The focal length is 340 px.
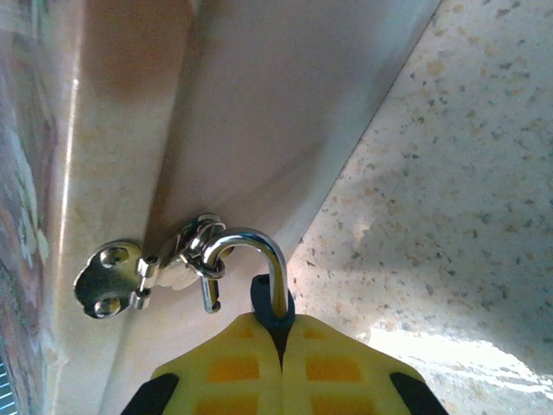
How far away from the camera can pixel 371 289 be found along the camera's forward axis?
0.380 feet

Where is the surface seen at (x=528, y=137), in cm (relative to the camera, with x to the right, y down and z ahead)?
(6.0, -1.8, 8.0)

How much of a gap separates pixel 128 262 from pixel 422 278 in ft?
0.27

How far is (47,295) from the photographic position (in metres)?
0.07

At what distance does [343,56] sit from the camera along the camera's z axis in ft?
0.25

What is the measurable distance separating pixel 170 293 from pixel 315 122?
0.06 m

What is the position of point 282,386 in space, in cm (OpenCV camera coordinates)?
(0.1, 3.1, 5.9)

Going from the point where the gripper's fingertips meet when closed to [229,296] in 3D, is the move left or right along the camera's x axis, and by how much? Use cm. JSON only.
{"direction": "left", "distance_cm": 1.8}

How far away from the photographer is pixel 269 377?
0.205 ft

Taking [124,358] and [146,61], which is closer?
[146,61]

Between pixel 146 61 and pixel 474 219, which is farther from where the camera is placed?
pixel 474 219

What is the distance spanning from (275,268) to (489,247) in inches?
2.26

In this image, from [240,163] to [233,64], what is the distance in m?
0.02

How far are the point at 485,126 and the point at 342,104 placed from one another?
1.44 inches

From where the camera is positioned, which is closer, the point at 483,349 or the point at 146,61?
the point at 146,61

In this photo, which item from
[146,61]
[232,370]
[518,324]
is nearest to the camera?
[146,61]

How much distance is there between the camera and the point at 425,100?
0.309 feet

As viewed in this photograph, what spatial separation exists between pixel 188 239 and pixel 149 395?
3.1 centimetres

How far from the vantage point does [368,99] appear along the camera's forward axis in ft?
0.31

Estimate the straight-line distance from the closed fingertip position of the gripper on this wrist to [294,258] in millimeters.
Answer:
48

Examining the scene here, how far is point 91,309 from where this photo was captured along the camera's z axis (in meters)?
0.07

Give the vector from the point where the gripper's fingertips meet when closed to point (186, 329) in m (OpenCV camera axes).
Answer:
(-0.031, 0.003, 0.015)

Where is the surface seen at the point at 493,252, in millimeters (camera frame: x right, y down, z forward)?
(57, 11, 89)

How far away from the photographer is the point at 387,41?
83 millimetres

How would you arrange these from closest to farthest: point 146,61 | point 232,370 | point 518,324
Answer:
point 146,61, point 232,370, point 518,324

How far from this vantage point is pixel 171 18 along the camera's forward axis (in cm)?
4.4

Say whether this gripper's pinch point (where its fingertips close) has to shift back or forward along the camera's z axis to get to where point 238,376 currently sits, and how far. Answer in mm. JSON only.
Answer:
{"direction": "back", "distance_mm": 29}
